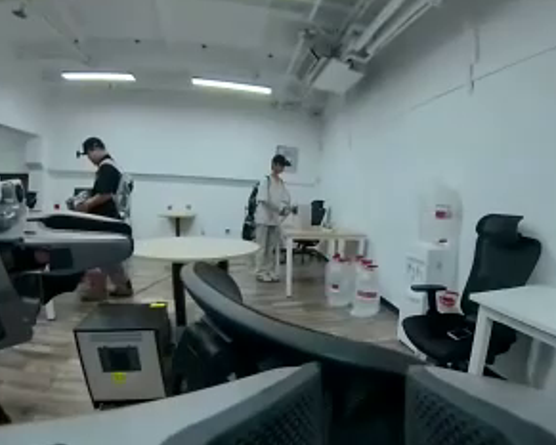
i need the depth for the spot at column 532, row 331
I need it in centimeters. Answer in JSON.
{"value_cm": 85.8}

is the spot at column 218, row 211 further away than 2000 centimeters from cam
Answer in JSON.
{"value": false}

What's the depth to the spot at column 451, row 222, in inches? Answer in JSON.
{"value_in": 84.3}

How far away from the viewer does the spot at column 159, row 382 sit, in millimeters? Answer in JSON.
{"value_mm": 1605}

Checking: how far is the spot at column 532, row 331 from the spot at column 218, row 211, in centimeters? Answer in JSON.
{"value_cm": 639.2}

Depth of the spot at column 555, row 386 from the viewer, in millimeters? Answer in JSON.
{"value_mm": 1098}

